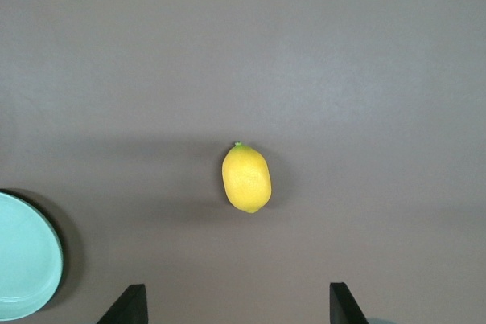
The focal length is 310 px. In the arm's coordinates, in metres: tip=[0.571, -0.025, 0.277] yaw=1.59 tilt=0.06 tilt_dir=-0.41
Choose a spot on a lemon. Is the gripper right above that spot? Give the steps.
Lemon: at (246, 178)
Going straight down, the gripper lands at: (253, 191)
Error right in the image ≈ -0.009 m
Error up in the image ≈ 0.015 m
Image right, in the arm's axes = (cos(yaw), sin(yaw)) = (cos(1.59), sin(1.59)) = (-0.019, 1.000)
Image up, in the arm's axes = (-sin(yaw), cos(yaw)) = (-1.000, -0.019)
Move = error right × image right + error up × image up = -0.009 × (-0.019, 1.000) + 0.015 × (-1.000, -0.019) = (-0.015, -0.009) m
Target = tip + move = (0.571, -0.025) + (-0.015, -0.009) = (0.556, -0.034) m
Length of the move = √((-0.015)² + (-0.009)²) = 0.017 m
Lined up (within 0.02 m)? 0.017 < 0.02, so yes
